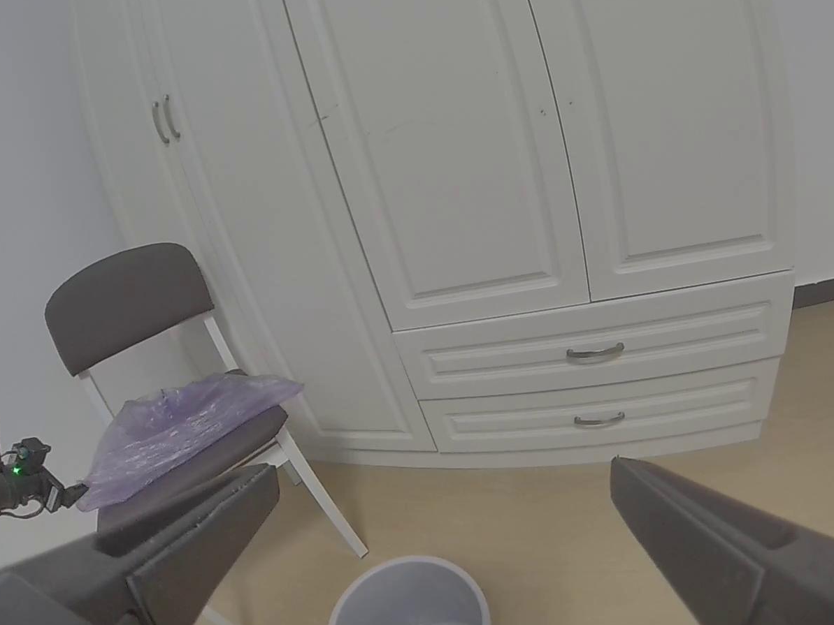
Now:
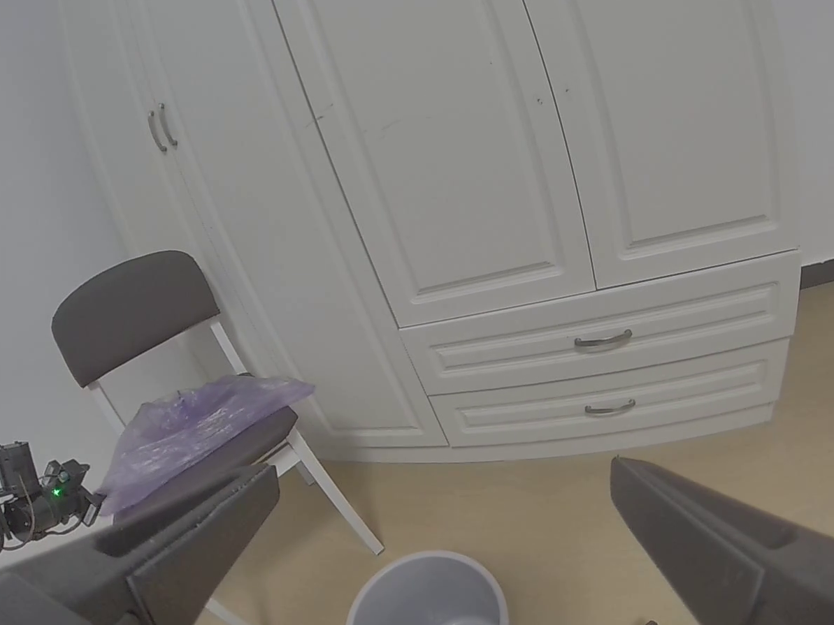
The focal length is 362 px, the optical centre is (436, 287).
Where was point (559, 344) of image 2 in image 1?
[551, 354]
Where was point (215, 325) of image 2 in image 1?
[209, 320]
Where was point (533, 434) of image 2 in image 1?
[521, 442]
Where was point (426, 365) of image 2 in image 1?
[418, 370]
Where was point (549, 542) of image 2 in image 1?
[534, 551]
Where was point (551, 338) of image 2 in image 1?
[544, 348]
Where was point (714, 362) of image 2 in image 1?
[705, 378]
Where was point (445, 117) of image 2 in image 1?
[448, 124]
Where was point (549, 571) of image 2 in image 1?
[533, 580]
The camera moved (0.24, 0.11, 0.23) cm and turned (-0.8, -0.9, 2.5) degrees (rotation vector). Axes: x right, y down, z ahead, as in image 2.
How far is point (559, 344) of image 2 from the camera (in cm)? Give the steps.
In image 1: (551, 354)
Lens distortion: small
Without the rotation = (551, 354) rotated by (0.8, 0.9, -2.5) degrees = (560, 344)
Shift in x = 560 − 559 = 1 px, too small to triangulate
Depth by eye ≈ 67.3 cm
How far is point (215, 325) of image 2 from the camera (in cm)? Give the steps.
In image 1: (209, 320)
Lens distortion: too large to triangulate
Depth by eye ≈ 81.1 cm
